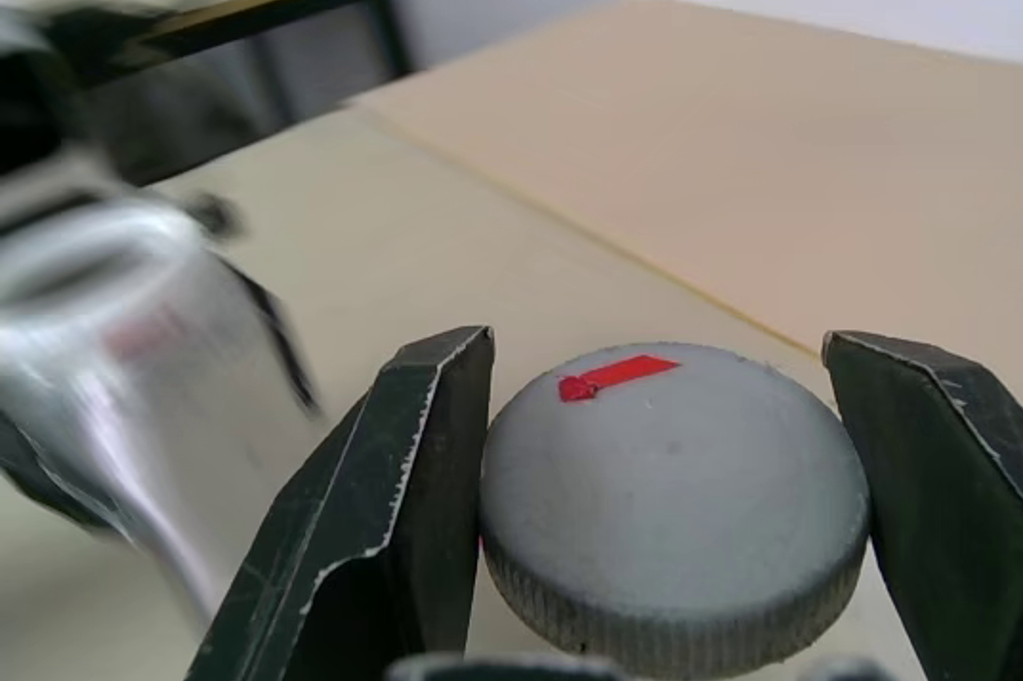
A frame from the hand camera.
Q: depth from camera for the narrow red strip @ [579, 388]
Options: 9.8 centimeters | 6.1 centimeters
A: 9.8 centimeters
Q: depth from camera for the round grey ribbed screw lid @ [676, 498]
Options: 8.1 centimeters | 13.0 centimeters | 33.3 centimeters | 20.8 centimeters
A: 8.1 centimeters
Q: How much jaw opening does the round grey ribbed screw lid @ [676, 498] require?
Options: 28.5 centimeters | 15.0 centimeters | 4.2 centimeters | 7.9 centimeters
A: 4.2 centimeters
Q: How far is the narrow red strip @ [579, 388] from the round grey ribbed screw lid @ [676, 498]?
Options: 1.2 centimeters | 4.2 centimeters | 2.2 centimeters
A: 2.2 centimeters
